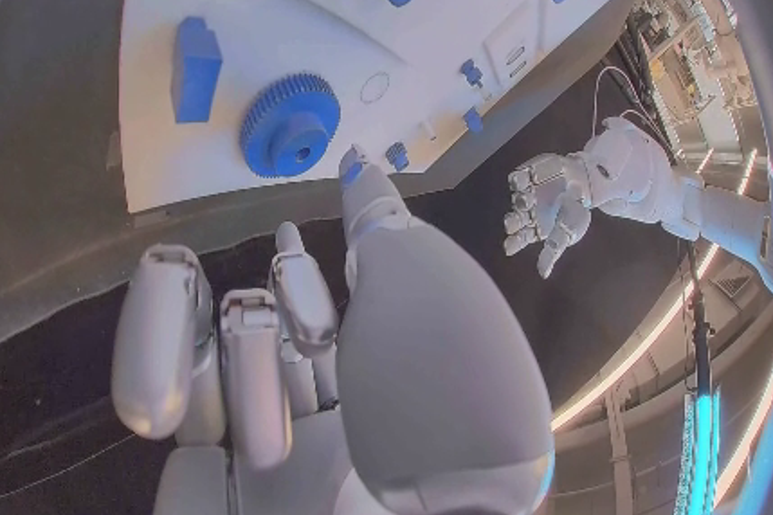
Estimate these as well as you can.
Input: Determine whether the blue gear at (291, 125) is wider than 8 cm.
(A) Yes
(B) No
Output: B
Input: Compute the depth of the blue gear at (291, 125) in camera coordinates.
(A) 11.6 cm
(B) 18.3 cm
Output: A
